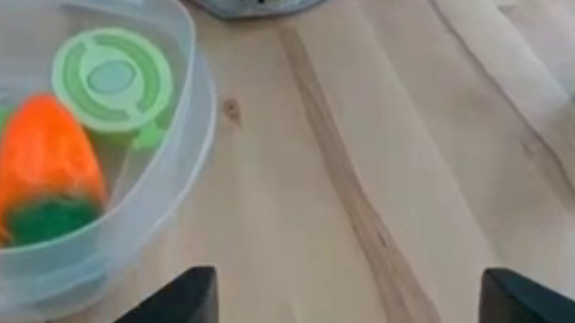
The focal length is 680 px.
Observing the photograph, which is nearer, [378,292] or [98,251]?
[98,251]

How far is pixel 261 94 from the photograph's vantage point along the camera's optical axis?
0.35 metres

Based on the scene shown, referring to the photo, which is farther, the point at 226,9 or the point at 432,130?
the point at 226,9

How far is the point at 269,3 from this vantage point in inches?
15.78

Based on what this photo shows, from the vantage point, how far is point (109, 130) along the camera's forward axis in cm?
27.2

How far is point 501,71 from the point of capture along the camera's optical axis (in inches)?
14.93

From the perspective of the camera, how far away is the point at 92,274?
0.20 metres

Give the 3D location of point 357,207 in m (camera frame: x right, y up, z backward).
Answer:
(0.031, -0.020, -0.296)

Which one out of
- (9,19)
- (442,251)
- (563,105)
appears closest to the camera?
(442,251)

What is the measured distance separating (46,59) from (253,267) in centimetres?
15.8

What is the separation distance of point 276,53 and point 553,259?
17.9 cm

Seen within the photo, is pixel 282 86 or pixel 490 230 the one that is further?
pixel 282 86

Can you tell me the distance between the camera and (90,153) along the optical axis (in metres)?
0.26

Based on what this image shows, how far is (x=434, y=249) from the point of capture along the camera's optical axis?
0.28 m

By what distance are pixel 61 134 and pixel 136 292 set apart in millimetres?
65

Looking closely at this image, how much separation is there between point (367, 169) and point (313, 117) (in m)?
0.04

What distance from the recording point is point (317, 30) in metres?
0.39

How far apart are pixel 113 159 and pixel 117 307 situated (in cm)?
6.0

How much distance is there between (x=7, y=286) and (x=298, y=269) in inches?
4.44

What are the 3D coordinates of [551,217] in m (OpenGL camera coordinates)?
(0.118, -0.025, -0.301)

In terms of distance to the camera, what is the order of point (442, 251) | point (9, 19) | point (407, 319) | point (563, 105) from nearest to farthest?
point (407, 319) → point (442, 251) → point (9, 19) → point (563, 105)

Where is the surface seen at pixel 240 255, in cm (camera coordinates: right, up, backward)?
(-1.8, -3.7, -27.2)

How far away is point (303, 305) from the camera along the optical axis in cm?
25.7
